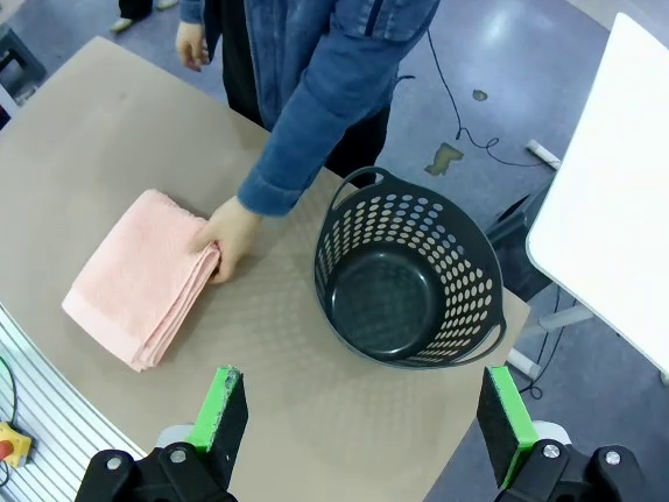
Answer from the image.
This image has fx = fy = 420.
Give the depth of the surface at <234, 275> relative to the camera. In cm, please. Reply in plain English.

Seen from the camera, the surface at <234, 275> lies at a depth of 70.6 centimetres.

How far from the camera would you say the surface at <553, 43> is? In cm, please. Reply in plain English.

The z-distance from the camera to the surface at <553, 43> is 223.4 centimetres.

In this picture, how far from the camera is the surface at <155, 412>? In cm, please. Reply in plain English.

Relative to the camera, the surface at <155, 412> sits at a depth of 62.1 centimetres.

